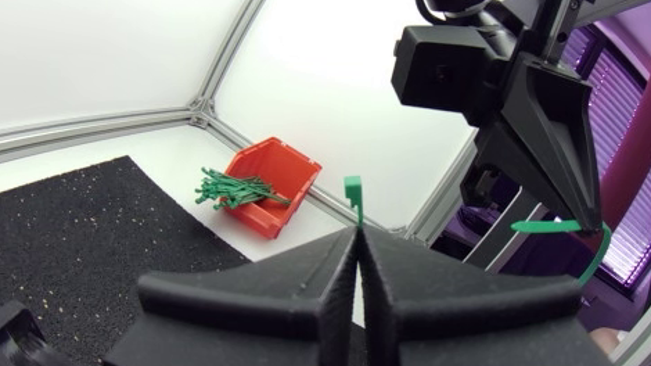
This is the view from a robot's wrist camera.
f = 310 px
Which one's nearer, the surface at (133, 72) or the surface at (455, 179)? The surface at (133, 72).
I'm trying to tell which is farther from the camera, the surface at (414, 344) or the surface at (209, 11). The surface at (209, 11).
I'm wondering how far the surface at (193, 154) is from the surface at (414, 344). 76.7 cm.
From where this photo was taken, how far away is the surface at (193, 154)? 72.1 cm.
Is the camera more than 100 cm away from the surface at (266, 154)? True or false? False.
